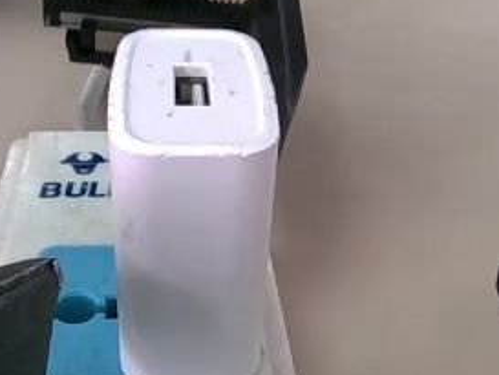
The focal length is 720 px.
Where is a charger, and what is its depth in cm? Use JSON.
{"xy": [192, 209], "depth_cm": 10.8}
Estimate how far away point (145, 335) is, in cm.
11.9
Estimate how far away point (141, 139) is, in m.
0.106
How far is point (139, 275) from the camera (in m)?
0.113
